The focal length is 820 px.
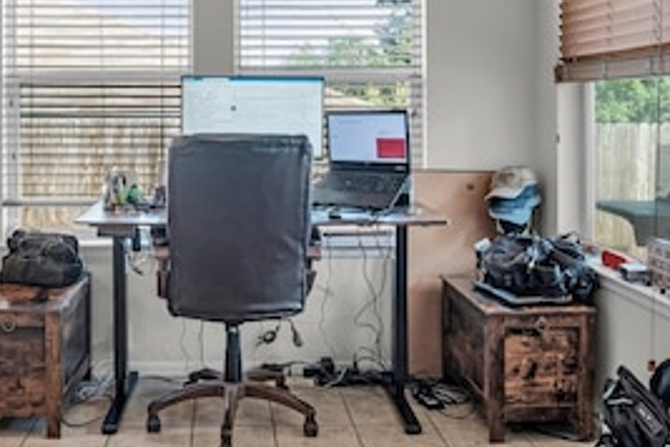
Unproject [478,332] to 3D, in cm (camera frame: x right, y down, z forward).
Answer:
(53, 40, 334)

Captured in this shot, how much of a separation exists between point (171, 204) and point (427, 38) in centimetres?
159

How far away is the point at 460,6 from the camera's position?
12.6 feet

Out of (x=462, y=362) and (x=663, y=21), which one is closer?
(x=663, y=21)

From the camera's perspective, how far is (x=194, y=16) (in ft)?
12.0

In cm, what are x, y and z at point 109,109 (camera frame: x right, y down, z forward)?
(-106, -53, 373)

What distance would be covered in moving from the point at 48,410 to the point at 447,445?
4.84ft

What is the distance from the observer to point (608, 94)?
343 centimetres

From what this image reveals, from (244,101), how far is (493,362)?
143 cm

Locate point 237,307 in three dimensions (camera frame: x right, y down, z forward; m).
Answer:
(-0.36, 0.29, 3.00)

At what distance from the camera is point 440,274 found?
3907mm

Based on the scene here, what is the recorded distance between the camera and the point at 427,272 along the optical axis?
12.8ft

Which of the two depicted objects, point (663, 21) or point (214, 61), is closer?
point (663, 21)

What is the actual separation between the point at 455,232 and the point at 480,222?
0.13m

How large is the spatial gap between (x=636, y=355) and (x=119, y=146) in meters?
2.28

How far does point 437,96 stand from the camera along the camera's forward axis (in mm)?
3866

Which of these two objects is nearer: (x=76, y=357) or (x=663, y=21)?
(x=663, y=21)

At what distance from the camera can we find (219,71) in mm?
3702

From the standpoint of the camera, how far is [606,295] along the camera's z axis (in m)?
3.26

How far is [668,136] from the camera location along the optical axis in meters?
2.95

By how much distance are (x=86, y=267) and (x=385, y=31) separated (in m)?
1.76
